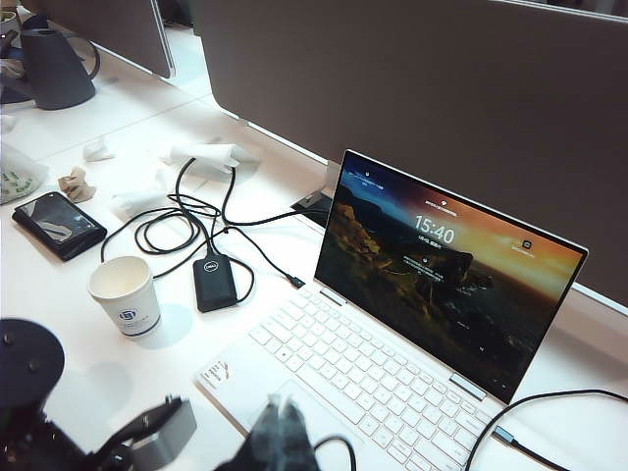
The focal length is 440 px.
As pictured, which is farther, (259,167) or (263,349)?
(259,167)

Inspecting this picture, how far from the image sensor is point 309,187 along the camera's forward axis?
2.745ft

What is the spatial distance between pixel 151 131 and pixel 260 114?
0.889 ft

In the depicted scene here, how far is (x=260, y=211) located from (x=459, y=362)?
42.2cm

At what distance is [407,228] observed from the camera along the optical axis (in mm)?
531

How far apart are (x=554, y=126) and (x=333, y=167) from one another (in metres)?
0.386

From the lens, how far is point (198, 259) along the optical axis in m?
0.671

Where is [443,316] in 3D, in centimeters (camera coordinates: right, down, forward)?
(14.4, 9.6, 52.4)

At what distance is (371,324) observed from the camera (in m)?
0.583

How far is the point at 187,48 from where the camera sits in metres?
1.447

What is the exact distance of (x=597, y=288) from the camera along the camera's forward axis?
1.911ft

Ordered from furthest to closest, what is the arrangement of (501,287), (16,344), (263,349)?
(263,349)
(501,287)
(16,344)

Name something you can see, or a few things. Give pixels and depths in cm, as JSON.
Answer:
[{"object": "paper cup", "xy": [126, 293], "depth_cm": 52.6}]

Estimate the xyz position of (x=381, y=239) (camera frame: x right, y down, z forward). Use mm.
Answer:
(77, 7, 560)

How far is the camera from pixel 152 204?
0.798 meters

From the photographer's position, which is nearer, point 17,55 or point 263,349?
point 263,349

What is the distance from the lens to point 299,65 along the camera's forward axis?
2.550 feet

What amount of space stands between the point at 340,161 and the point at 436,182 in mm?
207
